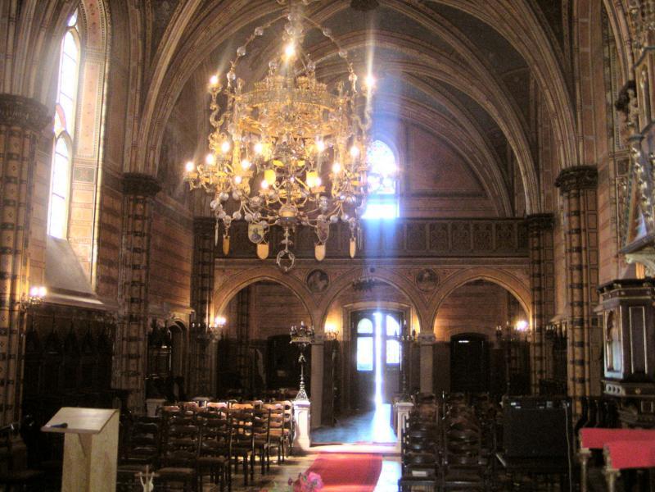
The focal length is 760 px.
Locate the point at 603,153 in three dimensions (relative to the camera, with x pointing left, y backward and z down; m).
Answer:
(-6.49, -17.83, -2.17)

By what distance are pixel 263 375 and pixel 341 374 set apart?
3094 mm

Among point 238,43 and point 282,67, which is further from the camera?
point 238,43

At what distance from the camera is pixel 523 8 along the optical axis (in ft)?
63.1

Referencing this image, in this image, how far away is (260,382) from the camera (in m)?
29.8

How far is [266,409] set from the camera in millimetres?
16250

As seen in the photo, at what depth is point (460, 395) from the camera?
900 inches

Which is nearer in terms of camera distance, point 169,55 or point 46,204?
point 46,204

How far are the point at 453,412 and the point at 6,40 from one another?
11.7 meters

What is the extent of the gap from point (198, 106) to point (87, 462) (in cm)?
1922

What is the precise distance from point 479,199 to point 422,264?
6.37m

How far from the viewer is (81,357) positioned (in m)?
16.5

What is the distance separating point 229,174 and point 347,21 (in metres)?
12.9

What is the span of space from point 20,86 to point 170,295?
9956 millimetres

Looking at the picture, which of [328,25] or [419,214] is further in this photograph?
[419,214]

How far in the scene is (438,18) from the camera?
23.5 meters

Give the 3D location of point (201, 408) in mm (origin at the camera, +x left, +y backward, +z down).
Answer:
(2602, -15664, 3365)

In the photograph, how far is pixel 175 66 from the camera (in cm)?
2098

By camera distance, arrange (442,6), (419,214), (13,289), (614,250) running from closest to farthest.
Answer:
(13,289) < (614,250) < (442,6) < (419,214)

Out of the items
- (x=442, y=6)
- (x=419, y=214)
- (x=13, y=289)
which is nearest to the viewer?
(x=13, y=289)

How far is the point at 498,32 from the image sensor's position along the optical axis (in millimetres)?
22250

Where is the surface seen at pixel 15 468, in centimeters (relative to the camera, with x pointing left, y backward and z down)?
(512, -1244, 365)

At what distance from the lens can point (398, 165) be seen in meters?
30.6
